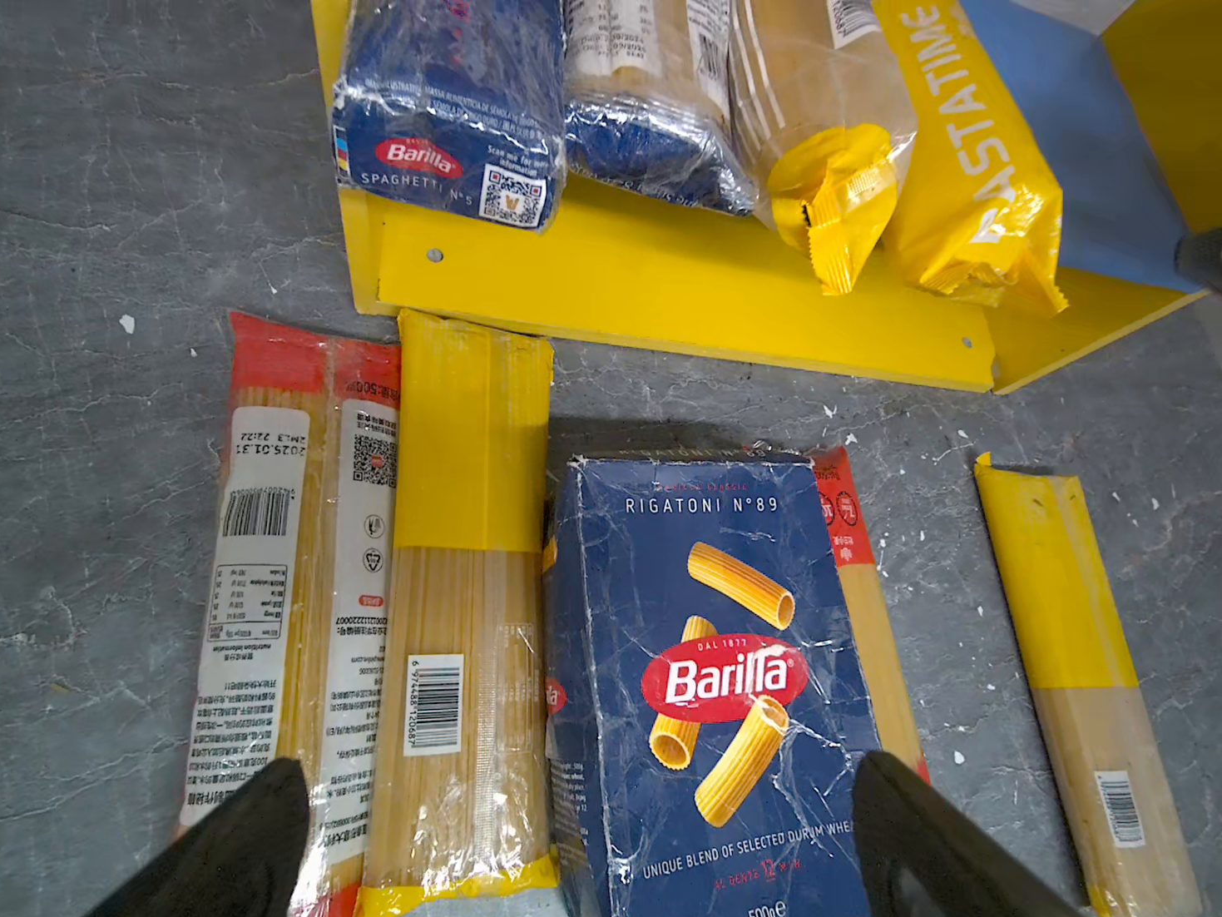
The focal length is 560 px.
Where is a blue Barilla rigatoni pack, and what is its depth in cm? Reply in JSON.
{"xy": [713, 733], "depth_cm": 25.1}
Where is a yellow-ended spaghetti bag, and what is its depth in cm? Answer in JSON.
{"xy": [974, 226], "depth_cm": 22.1}
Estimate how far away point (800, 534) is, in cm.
29.3
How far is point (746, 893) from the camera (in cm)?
23.1
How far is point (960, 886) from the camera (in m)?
0.07
